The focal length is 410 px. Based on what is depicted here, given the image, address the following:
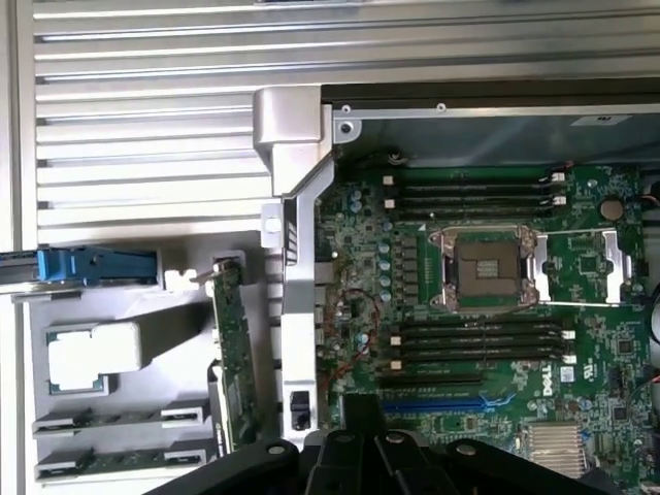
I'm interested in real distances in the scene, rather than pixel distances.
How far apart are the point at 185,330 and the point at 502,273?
276mm

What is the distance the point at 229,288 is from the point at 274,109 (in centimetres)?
15.1

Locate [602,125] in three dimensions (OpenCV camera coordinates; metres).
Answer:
(0.178, -0.083, 0.262)

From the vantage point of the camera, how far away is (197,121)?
38.5cm

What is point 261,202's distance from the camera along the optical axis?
38.1cm

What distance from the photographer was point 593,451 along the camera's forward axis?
35.2 cm

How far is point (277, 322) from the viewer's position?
37.5 centimetres

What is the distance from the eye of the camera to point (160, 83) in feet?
1.269

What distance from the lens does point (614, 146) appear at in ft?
1.018

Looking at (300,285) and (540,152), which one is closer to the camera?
(300,285)

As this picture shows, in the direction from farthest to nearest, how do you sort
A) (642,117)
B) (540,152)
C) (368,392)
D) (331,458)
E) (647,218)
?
(647,218)
(368,392)
(540,152)
(642,117)
(331,458)

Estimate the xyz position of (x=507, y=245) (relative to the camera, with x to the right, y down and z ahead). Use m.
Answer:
(0.158, -0.006, 0.357)

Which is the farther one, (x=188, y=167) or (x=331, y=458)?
(x=188, y=167)

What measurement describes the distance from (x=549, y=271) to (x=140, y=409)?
0.388 meters

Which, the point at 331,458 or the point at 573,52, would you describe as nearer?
the point at 331,458

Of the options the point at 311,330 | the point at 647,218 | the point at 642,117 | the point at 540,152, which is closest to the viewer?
the point at 311,330

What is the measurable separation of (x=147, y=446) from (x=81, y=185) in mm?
251

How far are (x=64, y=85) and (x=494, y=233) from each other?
0.429 m

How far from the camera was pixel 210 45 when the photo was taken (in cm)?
38.7

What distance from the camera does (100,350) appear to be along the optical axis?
0.760ft

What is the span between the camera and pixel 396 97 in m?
0.210

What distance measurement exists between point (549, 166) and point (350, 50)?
212mm

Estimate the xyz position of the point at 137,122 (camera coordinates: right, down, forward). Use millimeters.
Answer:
(-183, -125, 386)
